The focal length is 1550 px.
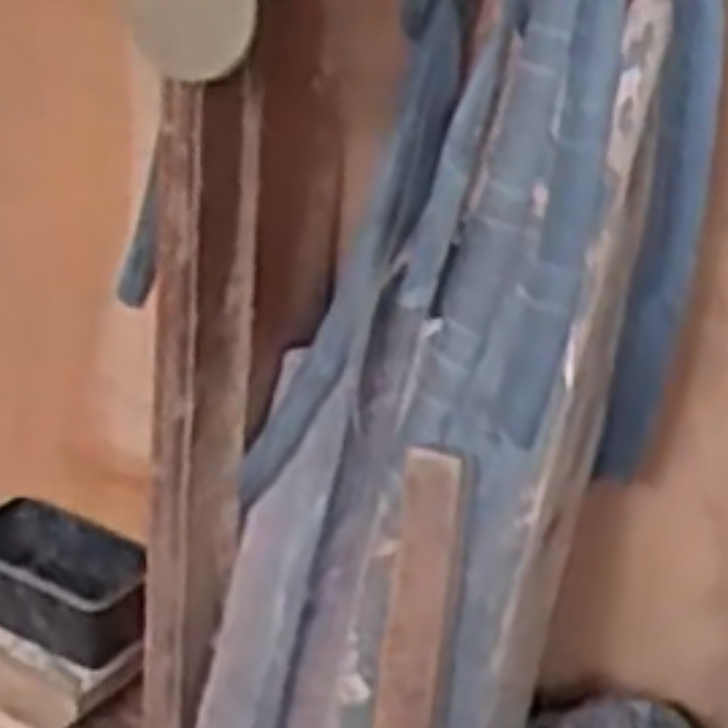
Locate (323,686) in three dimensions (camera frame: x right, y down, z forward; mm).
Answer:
(-22, 178, 882)

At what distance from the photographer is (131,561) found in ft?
3.65

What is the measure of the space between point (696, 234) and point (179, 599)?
1.203ft

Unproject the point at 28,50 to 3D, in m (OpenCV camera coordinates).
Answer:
(-0.217, -0.204, 1.002)

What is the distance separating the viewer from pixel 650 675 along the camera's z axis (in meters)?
0.90

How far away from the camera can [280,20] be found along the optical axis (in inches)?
31.41

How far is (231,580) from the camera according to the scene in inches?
36.73

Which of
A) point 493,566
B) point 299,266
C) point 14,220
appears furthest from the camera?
point 14,220

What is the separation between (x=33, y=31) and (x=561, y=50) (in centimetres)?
39.6

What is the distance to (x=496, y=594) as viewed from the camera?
0.80 metres

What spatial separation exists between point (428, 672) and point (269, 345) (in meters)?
0.22

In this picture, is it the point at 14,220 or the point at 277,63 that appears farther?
the point at 14,220

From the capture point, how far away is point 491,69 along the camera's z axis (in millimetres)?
775

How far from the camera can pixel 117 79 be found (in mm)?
977

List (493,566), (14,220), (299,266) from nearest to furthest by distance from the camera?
1. (493,566)
2. (299,266)
3. (14,220)

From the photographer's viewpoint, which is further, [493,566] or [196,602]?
[196,602]

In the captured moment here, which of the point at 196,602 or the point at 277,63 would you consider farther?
the point at 196,602

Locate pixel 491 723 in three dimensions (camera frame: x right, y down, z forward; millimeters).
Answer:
(66, 185, 814)

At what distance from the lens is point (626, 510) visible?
877mm

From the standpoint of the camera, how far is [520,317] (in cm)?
77.1

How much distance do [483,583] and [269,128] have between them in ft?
0.88

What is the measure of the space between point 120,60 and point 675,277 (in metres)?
0.39

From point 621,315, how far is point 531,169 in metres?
0.09
